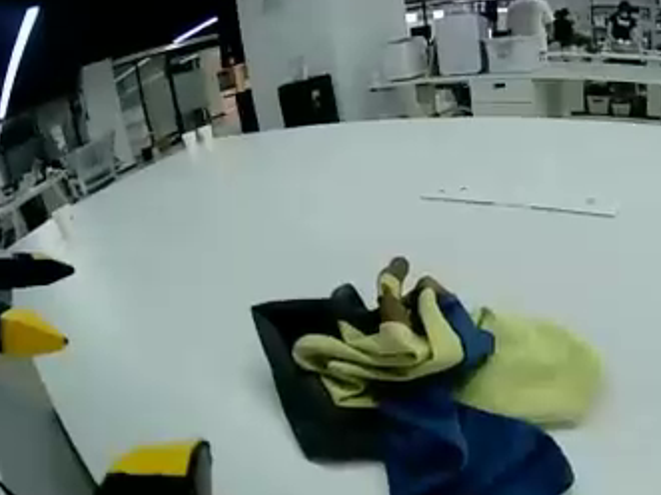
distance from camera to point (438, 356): 24.4 cm
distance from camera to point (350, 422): 26.4 cm
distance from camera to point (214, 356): 40.2 cm
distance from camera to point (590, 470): 19.0 cm
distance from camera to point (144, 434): 32.2 cm
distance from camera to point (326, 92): 264.3 cm
